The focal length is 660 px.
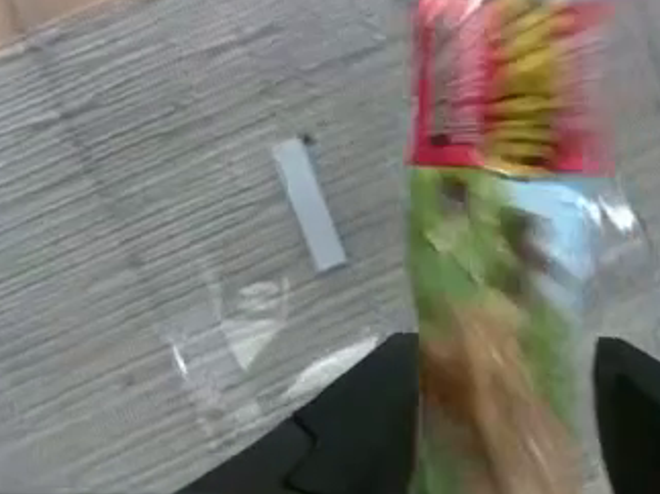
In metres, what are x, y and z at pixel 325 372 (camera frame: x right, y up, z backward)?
(-0.001, -0.038, -0.206)

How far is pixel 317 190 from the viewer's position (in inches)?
7.92

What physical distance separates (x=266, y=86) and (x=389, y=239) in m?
0.06

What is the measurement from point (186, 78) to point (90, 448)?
11.2cm

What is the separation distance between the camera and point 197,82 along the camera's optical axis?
0.656 feet

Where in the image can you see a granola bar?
(501, 292)

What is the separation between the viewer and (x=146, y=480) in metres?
0.21

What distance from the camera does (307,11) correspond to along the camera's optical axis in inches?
7.75

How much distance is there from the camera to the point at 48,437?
211 mm

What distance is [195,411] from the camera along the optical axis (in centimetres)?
20.8

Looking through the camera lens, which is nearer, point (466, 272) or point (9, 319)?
point (466, 272)

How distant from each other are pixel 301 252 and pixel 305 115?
40 mm

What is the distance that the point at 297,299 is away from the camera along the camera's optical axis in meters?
0.20

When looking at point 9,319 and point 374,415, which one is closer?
point 374,415

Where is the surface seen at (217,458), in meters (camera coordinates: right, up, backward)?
(-0.033, -0.064, -0.210)

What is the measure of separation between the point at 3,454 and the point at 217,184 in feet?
0.33

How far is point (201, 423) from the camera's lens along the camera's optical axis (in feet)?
0.69
